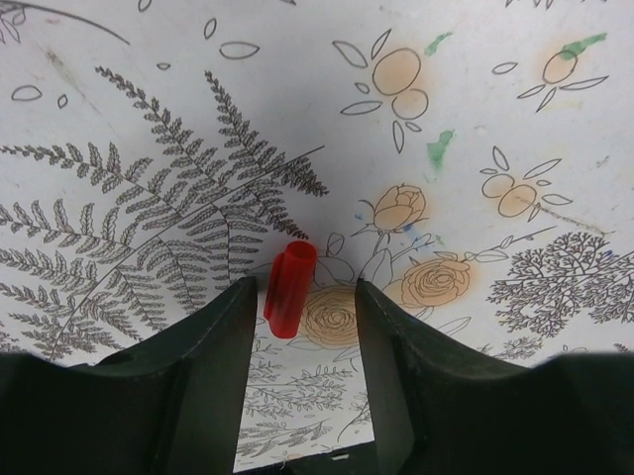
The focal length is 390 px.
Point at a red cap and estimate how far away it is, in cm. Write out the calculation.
Location: (293, 266)
Edges: (270, 284), (307, 293)
Apparent span = √((307 − 270)² + (293 − 284)²) = 38 px
True span ≈ 1.4 cm
Depth = focal length × true span ÷ apparent span = 390 × 1.4 ÷ 38 = 14.4 cm
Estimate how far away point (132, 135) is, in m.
0.11
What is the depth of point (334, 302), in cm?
15.7
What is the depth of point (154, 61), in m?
0.10
